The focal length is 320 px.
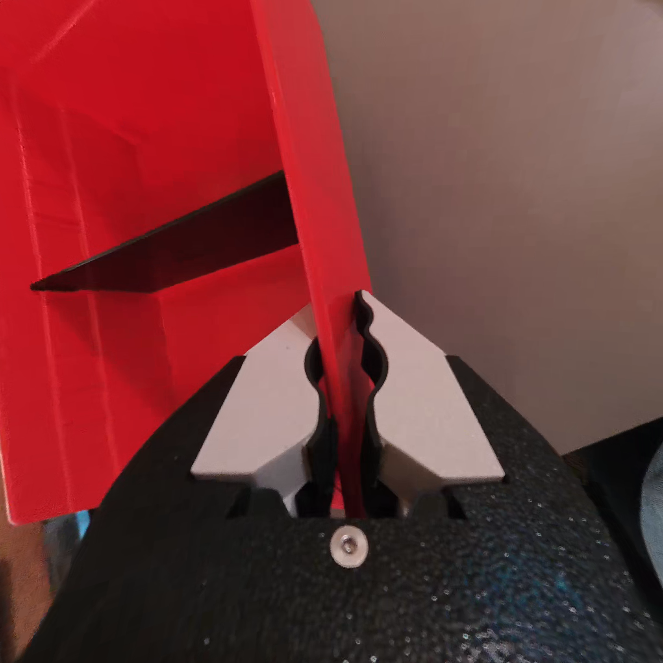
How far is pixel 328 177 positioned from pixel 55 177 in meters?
0.209

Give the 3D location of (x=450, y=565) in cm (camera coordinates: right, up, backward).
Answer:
(1.8, -3.5, -4.7)

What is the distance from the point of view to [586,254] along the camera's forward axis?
0.189 meters

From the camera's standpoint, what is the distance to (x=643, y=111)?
0.182m

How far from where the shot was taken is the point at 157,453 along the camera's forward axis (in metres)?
0.070

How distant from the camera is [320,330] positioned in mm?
103

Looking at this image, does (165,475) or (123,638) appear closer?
(123,638)

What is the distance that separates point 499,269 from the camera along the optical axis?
20.9 centimetres

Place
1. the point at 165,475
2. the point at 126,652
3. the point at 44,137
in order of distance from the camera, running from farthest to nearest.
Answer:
the point at 44,137 > the point at 165,475 > the point at 126,652

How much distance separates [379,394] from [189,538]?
4.9 cm

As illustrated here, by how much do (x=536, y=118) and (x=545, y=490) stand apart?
250mm

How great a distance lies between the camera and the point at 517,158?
0.690ft

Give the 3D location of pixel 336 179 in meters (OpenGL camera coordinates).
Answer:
(0.003, 0.075, -0.154)

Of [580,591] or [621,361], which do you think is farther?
[621,361]

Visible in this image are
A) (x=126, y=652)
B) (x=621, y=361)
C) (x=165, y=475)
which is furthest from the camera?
(x=621, y=361)

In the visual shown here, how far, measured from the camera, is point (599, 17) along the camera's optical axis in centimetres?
19.6

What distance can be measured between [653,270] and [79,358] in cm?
35.8

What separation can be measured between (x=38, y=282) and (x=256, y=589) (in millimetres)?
227

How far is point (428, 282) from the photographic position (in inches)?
9.05

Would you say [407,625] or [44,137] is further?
[44,137]

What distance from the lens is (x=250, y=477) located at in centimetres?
6.4

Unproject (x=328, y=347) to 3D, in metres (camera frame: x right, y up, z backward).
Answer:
(0.000, -0.005, -0.104)

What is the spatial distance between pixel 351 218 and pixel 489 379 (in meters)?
0.137
